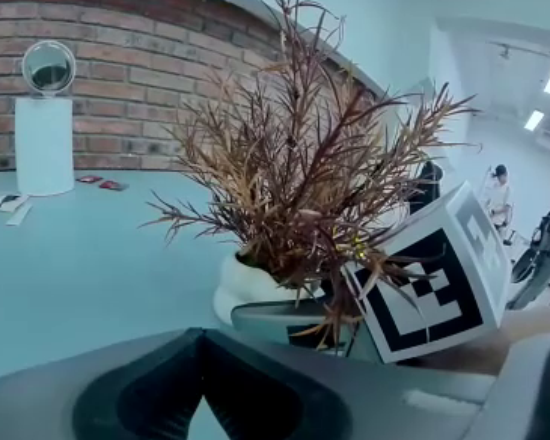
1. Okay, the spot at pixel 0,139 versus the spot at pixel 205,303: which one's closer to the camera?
The spot at pixel 205,303
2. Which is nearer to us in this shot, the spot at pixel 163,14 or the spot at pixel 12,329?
The spot at pixel 12,329
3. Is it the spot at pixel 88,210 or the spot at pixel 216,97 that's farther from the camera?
The spot at pixel 216,97
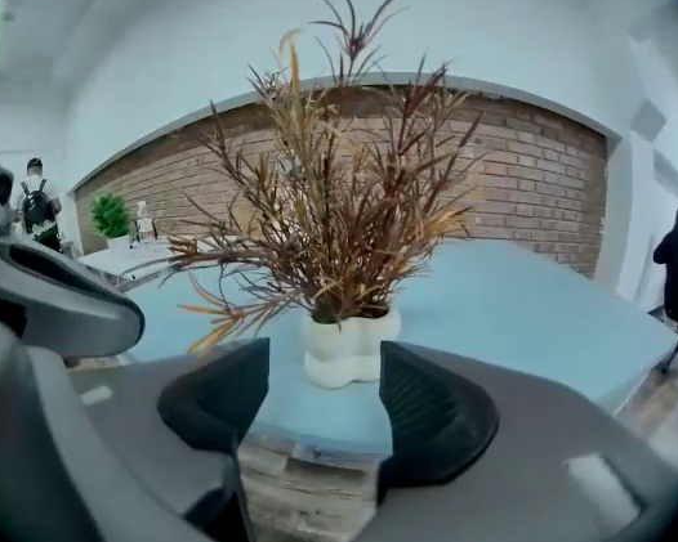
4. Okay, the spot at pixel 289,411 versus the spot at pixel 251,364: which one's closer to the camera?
The spot at pixel 251,364
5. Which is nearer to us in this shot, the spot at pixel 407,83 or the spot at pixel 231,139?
The spot at pixel 407,83
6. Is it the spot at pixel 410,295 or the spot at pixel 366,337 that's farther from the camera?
The spot at pixel 410,295
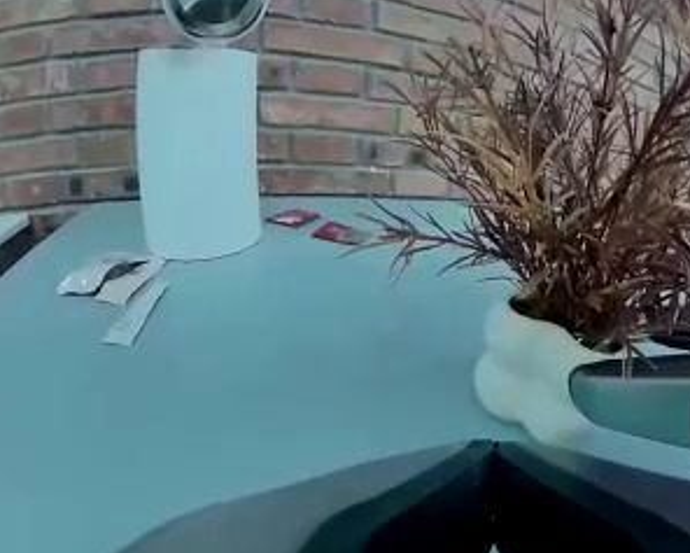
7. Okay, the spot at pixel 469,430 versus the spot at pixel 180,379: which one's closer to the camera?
The spot at pixel 469,430
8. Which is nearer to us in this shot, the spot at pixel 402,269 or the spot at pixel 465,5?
The spot at pixel 402,269
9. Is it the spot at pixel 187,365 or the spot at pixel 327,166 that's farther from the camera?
The spot at pixel 327,166
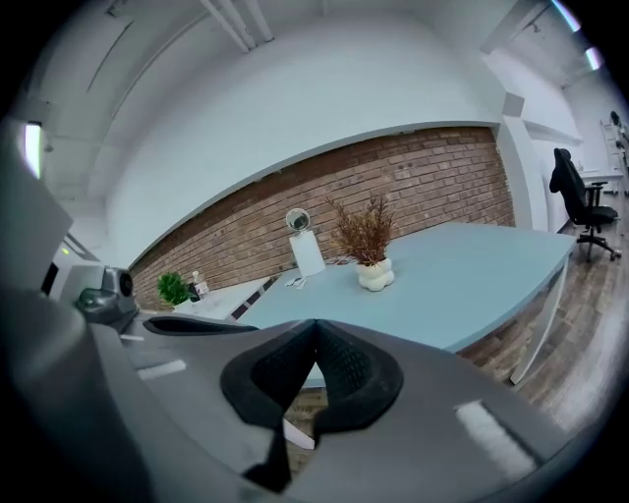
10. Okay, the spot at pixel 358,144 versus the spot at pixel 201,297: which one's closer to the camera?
The spot at pixel 201,297
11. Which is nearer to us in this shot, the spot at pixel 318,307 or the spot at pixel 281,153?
The spot at pixel 318,307
